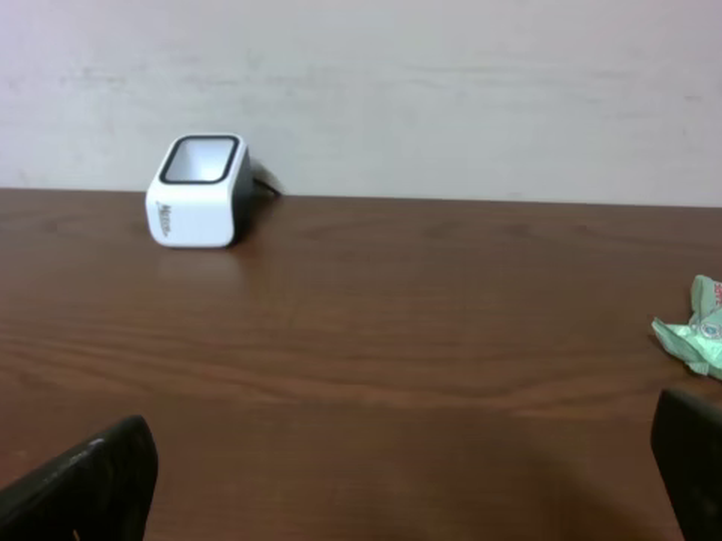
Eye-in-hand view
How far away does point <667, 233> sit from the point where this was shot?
0.509 meters
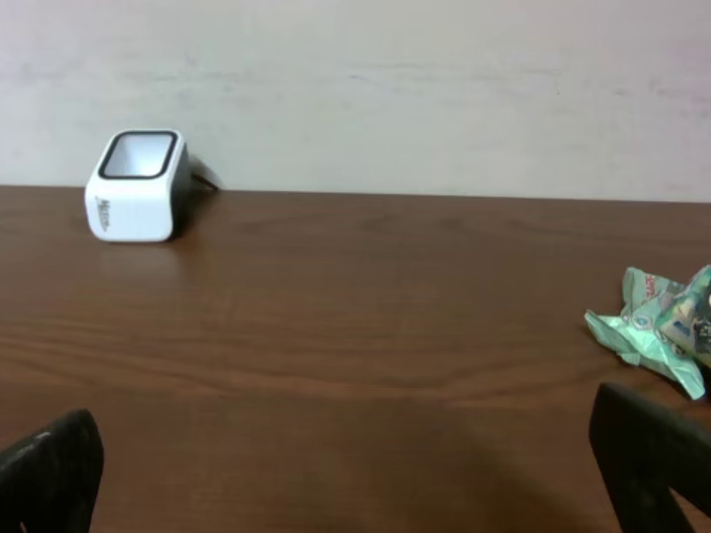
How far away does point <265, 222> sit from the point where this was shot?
0.539 meters
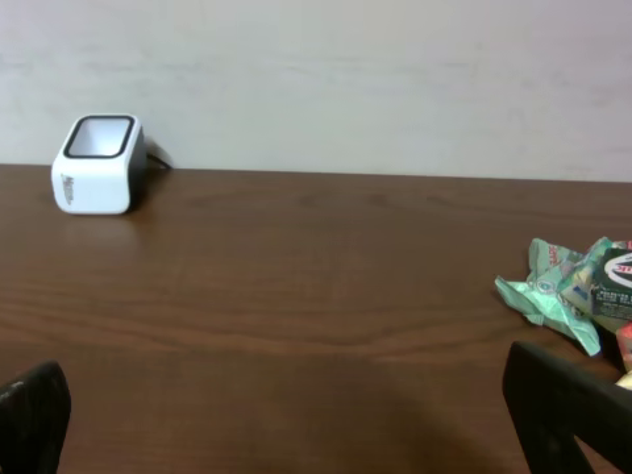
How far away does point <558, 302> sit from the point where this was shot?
0.360 meters
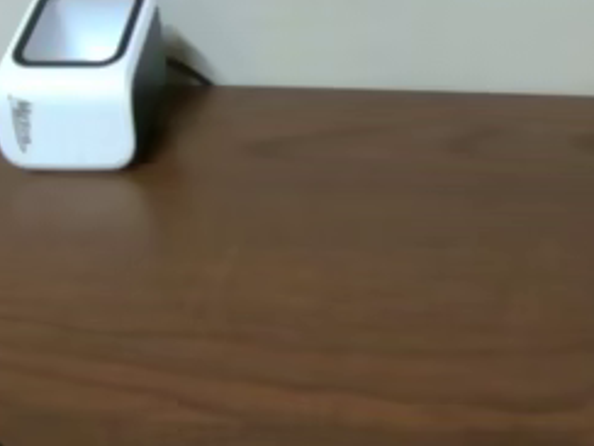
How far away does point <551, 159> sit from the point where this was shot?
0.504 meters
